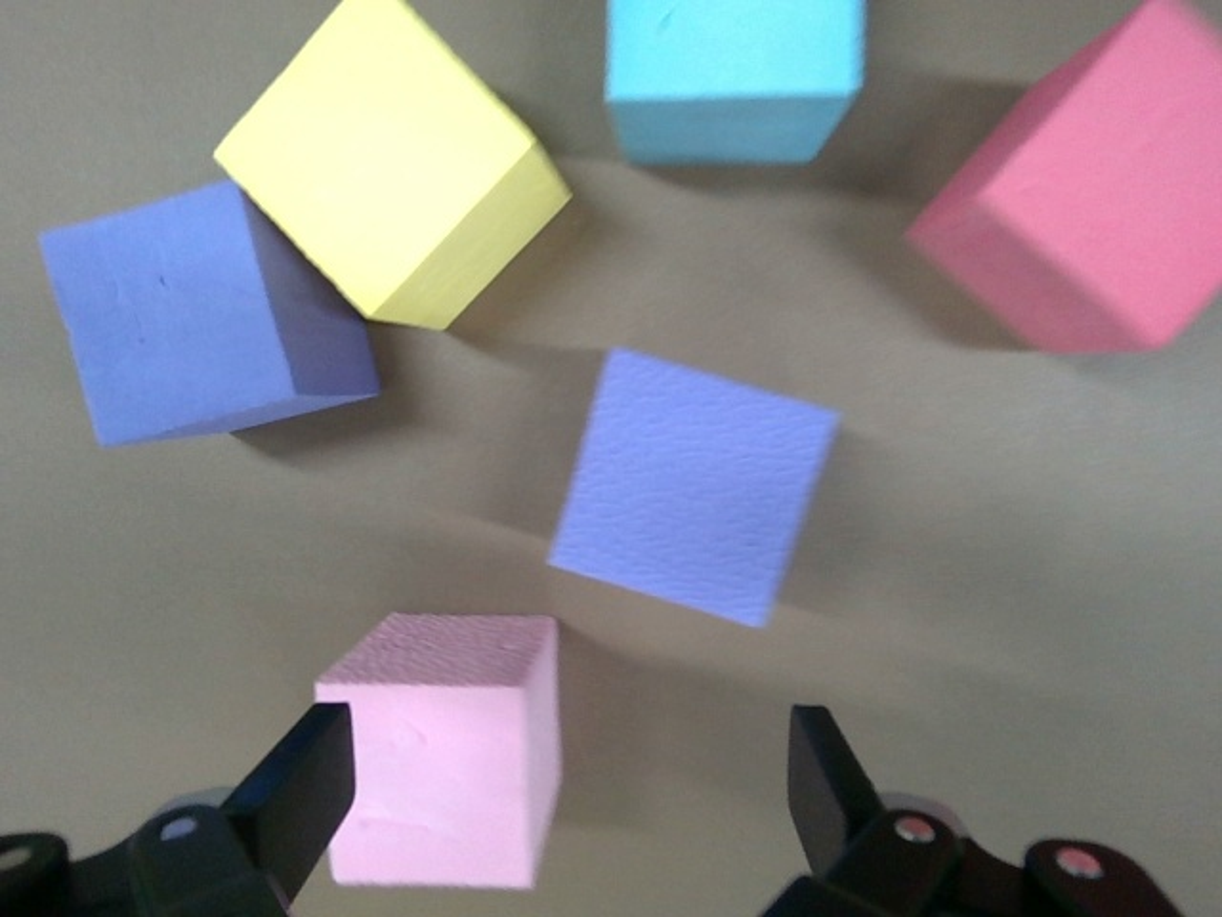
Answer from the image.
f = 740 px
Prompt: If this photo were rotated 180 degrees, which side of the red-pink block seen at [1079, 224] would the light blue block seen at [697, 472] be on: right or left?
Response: right

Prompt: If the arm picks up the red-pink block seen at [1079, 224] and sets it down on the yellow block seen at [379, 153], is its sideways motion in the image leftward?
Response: yes

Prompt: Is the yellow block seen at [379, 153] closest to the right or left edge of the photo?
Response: left

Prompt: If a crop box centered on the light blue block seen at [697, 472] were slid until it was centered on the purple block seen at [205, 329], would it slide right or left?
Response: left

